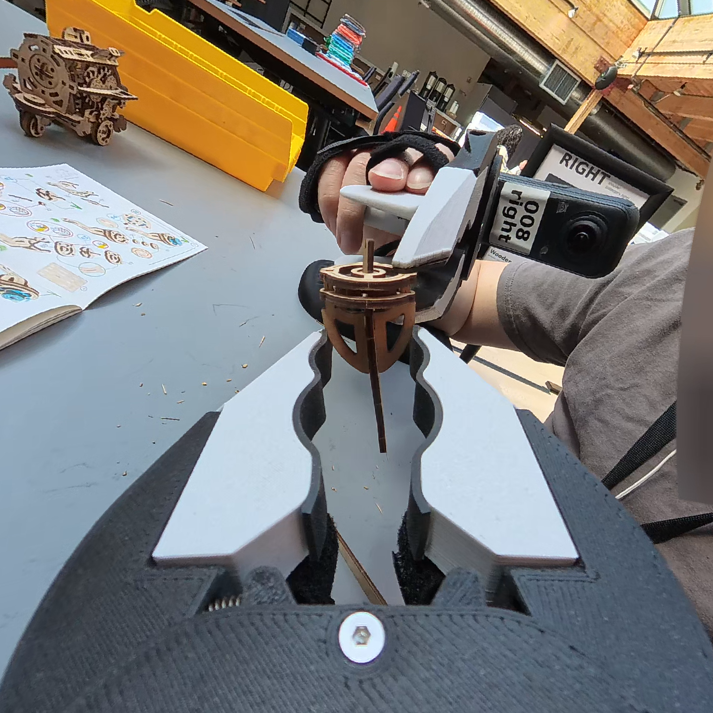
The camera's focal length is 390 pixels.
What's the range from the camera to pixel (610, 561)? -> From the viewpoint of this photo, pixel (610, 561) is 59 millimeters away.
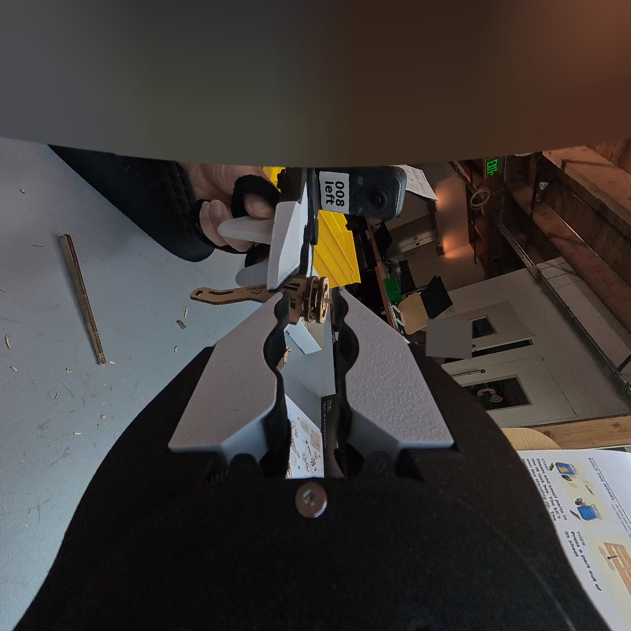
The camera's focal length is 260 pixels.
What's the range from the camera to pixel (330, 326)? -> From the viewpoint of this photo, pixel (330, 326) is 661 millimeters away.
